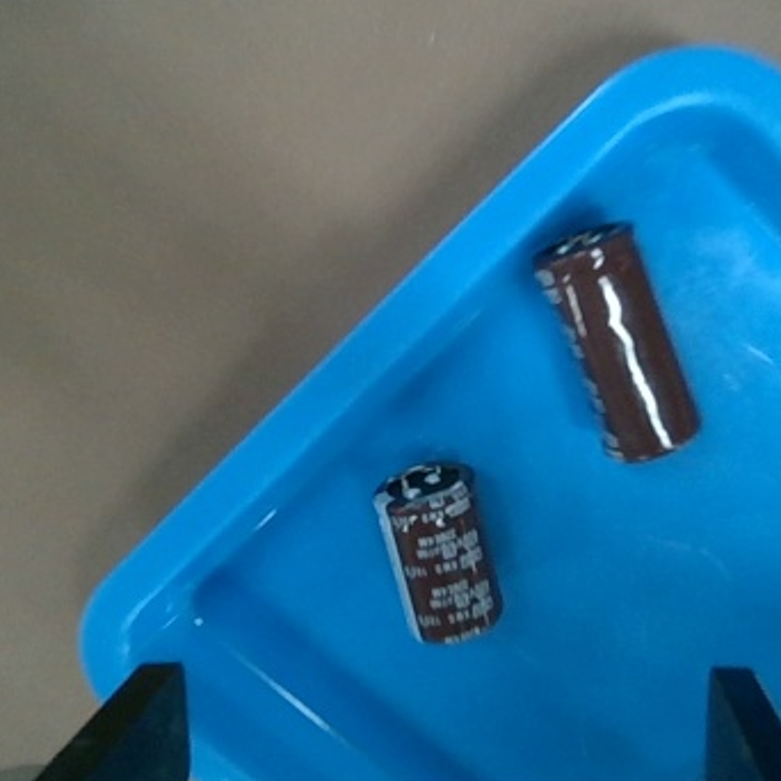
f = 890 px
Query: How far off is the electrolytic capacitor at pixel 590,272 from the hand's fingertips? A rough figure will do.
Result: 4 inches.
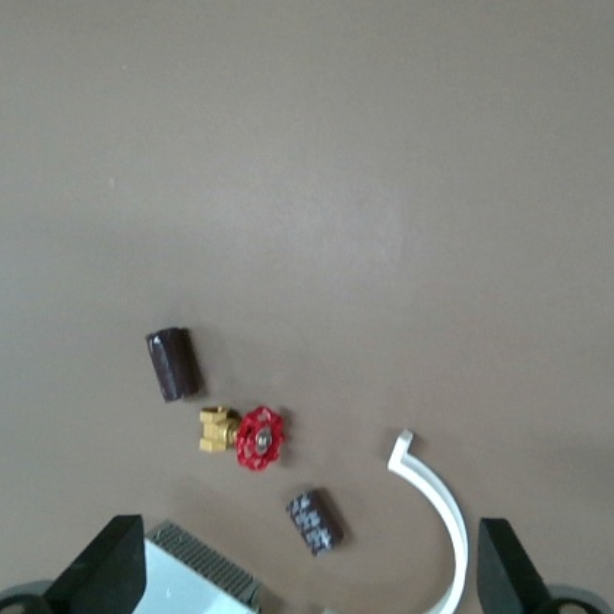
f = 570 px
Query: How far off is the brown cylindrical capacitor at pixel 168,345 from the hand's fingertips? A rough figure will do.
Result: 14 inches.
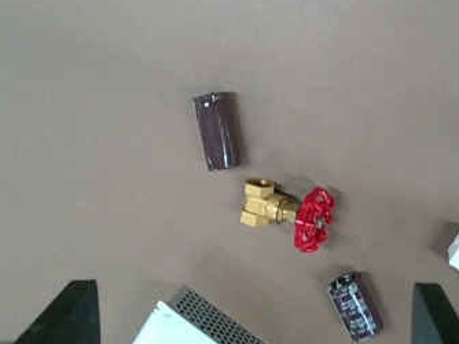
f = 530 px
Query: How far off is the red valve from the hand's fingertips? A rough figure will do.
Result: 9 inches.
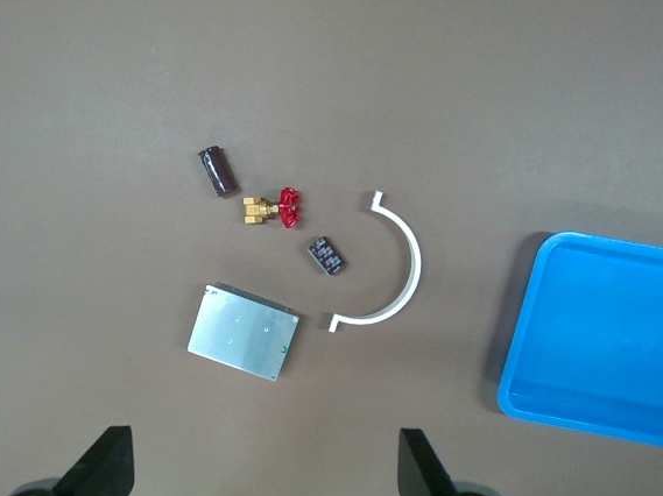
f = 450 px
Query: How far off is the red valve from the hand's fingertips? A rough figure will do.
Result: 17 inches.
